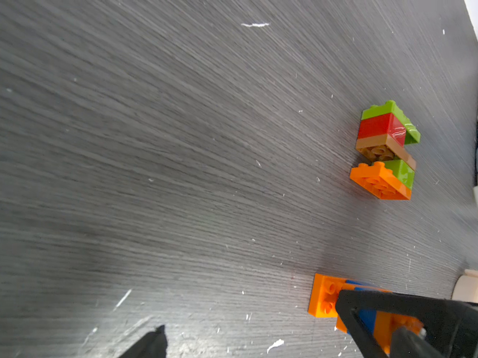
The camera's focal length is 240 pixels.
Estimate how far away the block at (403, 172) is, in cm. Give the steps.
Physical span: about 3.2 cm
Edge pixels: (391, 160), (413, 182)
Span in pixels = sqrt((413 - 391)^2 + (182 - 160)^2) = 31 px
Depth = focal length * physical span / span in pixels = 240 * 3.2 / 31 = 24.8 cm
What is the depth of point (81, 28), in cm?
10.7
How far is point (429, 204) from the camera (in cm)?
36.1
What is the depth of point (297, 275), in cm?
19.6
